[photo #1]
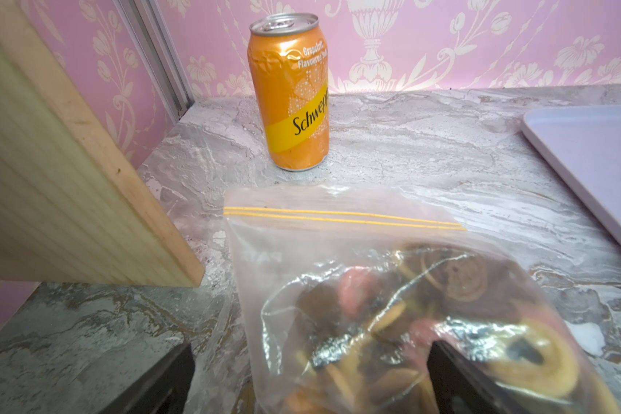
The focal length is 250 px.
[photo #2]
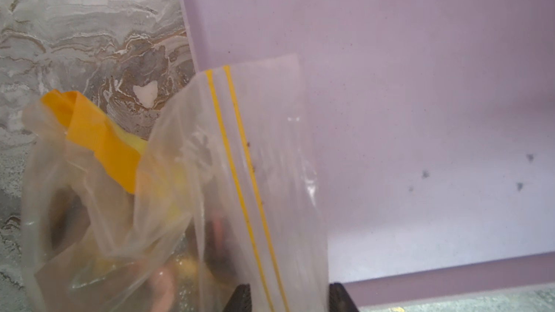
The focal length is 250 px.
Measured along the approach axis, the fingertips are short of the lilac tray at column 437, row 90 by 8cm.
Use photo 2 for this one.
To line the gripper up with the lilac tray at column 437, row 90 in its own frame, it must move 6cm up.
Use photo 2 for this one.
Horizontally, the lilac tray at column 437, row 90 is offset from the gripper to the right.
